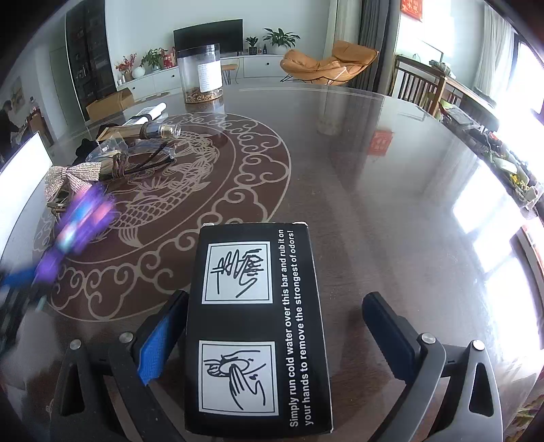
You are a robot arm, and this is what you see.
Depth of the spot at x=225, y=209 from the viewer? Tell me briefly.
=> It's 16.2 centimetres away.
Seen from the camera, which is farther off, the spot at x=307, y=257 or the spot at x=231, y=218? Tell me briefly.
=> The spot at x=231, y=218 is farther.
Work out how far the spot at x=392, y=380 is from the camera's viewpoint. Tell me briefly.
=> Around 8.6 centimetres.
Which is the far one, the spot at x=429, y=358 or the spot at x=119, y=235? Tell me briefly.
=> The spot at x=119, y=235 is farther.
